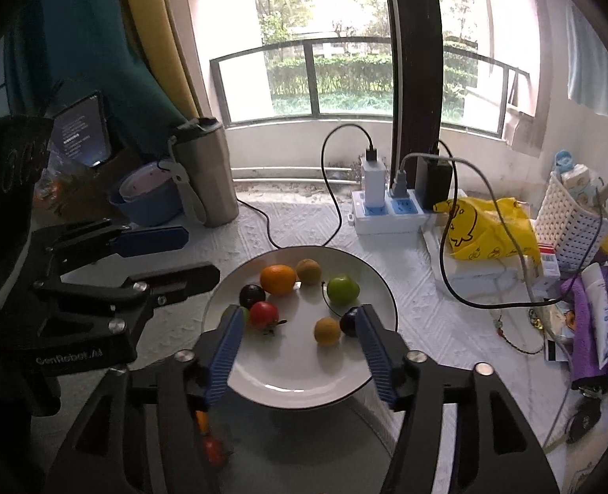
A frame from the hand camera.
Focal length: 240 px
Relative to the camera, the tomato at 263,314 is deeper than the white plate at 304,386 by 1.3 inches.
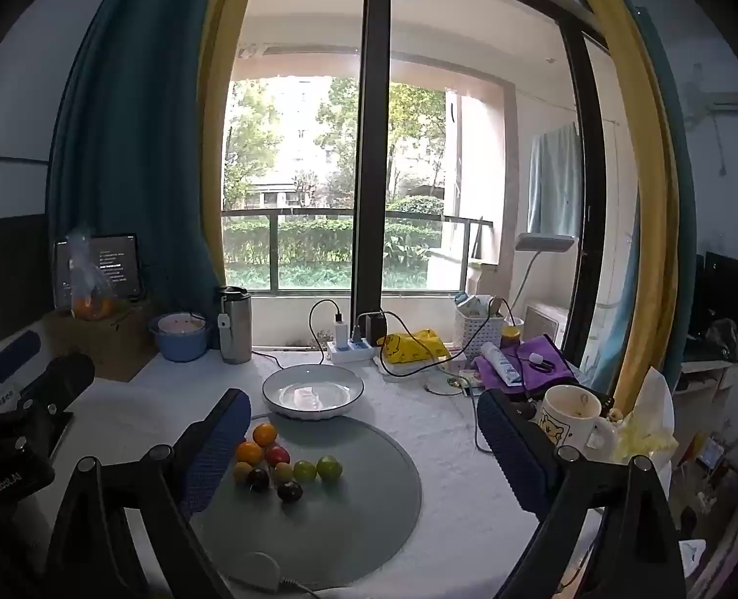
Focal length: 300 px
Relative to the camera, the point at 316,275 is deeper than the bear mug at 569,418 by 74.1 inches.
